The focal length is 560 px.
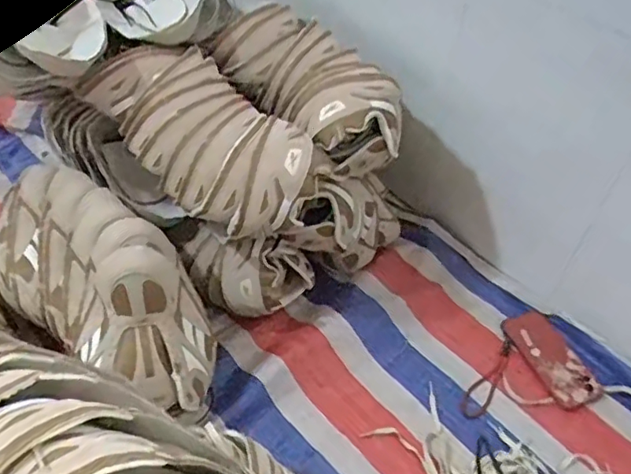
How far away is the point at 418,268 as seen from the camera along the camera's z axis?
96.0 cm

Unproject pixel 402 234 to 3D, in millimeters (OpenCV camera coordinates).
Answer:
(152, -5, 983)

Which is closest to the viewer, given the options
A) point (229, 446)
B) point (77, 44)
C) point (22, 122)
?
point (229, 446)

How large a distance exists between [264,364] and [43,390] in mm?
401

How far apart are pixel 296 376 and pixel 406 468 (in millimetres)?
190

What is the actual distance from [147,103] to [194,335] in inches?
12.42

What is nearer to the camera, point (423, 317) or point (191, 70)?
point (191, 70)

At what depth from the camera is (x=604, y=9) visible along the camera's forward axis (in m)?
0.589

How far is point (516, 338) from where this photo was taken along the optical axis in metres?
0.859

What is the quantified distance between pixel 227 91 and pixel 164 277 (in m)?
0.273

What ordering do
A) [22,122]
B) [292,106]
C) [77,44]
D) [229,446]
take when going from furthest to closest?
1. [22,122]
2. [292,106]
3. [77,44]
4. [229,446]

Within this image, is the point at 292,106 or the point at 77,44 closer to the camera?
the point at 77,44

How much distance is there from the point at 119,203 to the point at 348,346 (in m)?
0.384

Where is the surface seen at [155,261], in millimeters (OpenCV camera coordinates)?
(-195, 30, 685)

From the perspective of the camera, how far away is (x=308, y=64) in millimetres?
811

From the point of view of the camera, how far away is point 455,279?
0.952m

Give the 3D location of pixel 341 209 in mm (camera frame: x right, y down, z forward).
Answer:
(37, -38, 791)

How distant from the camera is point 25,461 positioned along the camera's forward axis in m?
0.366

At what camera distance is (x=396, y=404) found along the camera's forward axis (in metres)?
0.794

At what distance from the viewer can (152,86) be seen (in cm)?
75.3

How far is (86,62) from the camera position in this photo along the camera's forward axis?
70.5 centimetres

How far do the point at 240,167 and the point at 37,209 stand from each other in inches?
12.14
